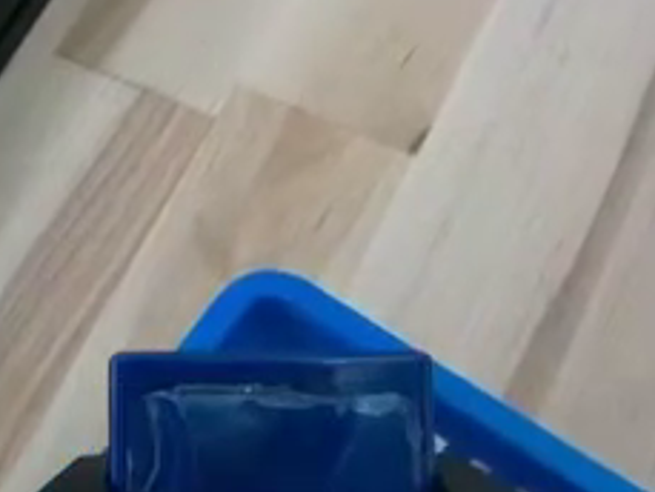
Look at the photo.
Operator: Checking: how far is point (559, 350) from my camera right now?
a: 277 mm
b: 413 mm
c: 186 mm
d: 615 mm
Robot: c: 186 mm
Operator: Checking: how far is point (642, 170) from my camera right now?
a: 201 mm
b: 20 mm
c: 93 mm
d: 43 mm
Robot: a: 201 mm
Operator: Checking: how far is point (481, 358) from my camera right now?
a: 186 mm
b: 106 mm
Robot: a: 186 mm
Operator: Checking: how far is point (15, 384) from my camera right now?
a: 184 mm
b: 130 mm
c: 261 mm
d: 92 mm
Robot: a: 184 mm
